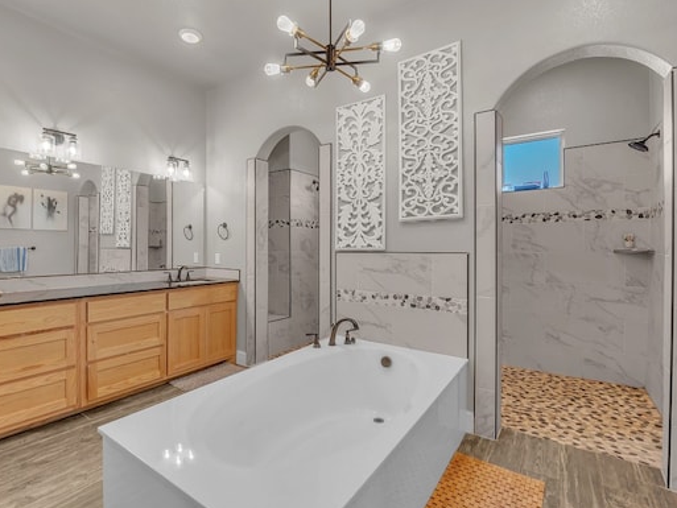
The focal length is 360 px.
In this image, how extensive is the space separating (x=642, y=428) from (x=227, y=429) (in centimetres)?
268

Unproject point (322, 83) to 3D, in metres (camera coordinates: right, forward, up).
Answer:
(-0.15, 3.09, 1.45)

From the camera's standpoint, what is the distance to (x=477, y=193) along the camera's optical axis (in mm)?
2418

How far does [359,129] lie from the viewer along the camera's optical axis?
2870 mm

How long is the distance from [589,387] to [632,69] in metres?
2.67

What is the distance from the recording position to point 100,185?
3029mm

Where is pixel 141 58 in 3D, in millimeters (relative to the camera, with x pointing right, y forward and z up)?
(-1868, 3293, 1844)

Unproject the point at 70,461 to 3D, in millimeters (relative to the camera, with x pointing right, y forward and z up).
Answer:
(-1524, 1926, -1176)

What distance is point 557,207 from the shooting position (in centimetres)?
351

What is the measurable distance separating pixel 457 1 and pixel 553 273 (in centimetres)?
244

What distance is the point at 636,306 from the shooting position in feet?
10.5

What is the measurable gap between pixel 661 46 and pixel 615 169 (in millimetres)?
1521

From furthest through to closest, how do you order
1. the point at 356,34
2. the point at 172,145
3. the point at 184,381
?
the point at 172,145, the point at 184,381, the point at 356,34

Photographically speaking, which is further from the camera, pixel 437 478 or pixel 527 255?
pixel 527 255

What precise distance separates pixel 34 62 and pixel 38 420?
2637mm

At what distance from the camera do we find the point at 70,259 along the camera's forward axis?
2.76 m

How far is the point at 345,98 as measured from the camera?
2.95 meters

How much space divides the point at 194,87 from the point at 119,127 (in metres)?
1.01

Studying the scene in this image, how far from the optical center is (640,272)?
3171 millimetres

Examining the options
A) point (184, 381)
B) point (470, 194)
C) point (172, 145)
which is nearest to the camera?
point (470, 194)

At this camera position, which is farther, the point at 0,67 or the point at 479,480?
the point at 0,67

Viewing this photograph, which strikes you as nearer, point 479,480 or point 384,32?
point 479,480

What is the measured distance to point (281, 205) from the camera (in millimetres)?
4414
